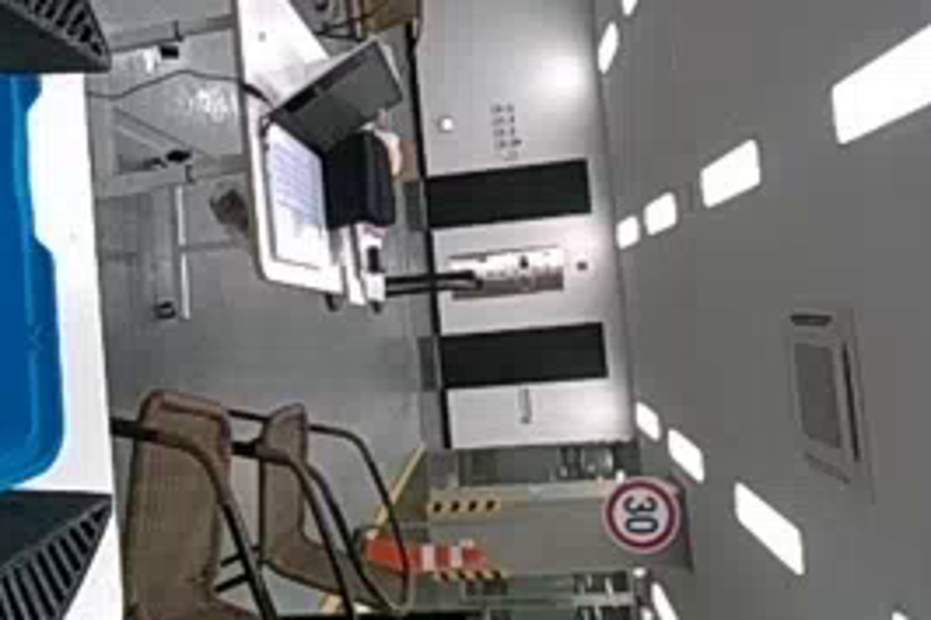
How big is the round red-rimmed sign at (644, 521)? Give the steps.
Real size ≈ 46.9 cm
Edges: (644, 478), (644, 551)
Size in the image = 551 - 478 = 73 px
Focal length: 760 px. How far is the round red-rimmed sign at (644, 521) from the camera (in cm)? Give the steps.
Depth = focal length · real size / size in the image = 760 · 46.9 / 73 = 488.3 cm
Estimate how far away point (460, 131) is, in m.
9.01
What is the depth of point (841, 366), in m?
3.81
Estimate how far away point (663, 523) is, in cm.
475.3
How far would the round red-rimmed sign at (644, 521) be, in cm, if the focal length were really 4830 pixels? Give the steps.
Depth = focal length · real size / size in the image = 4830 · 46.9 / 73 = 3103.1 cm
